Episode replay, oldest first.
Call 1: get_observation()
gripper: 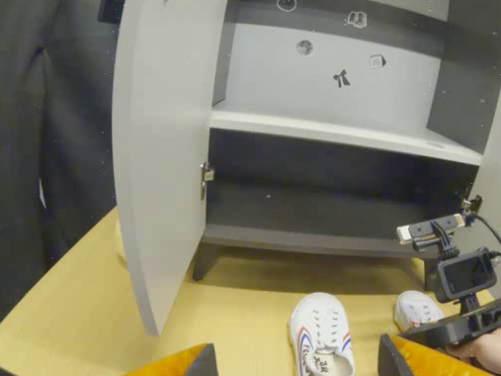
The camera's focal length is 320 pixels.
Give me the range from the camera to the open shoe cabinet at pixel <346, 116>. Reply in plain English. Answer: Roughly 65.3 cm.
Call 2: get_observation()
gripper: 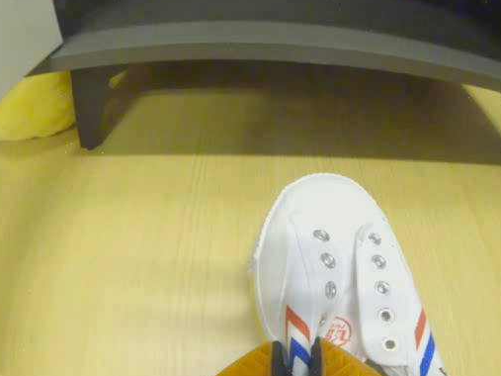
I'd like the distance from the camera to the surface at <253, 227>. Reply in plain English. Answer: Maybe 22.9 cm.
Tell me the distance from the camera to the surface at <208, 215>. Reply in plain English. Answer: The camera is 23.6 cm from the surface at <208, 215>.
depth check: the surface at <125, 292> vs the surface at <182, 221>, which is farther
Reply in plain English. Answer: Looks like the surface at <182, 221>.
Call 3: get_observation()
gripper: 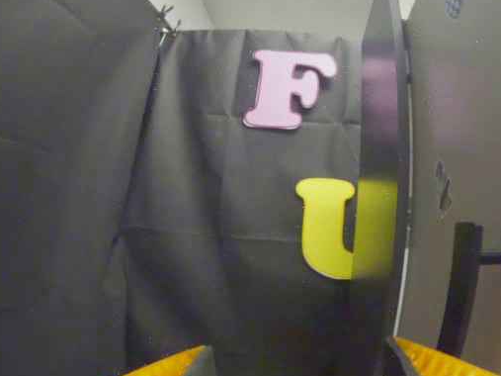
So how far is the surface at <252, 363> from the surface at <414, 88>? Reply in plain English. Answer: 98.6 cm or so.
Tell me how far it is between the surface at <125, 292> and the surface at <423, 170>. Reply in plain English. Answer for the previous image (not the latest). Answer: It comes to 27.5 cm.
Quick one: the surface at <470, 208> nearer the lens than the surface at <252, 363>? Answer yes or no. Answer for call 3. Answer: Yes.
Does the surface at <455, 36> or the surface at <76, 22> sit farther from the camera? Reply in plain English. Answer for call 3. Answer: The surface at <76, 22> is the farther one.
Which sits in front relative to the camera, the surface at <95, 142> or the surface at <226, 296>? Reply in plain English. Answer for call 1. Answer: the surface at <226, 296>
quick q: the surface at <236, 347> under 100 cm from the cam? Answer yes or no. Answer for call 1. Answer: Yes.
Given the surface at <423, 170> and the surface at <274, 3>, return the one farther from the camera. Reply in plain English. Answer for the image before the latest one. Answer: My answer is the surface at <423, 170>.
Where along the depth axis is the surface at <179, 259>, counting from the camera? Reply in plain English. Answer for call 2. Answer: It's roughly 21.3 cm from the lens.
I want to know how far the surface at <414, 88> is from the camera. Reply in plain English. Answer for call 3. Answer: Approximately 39.4 cm.
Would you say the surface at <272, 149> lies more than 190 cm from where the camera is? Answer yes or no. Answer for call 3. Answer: No.
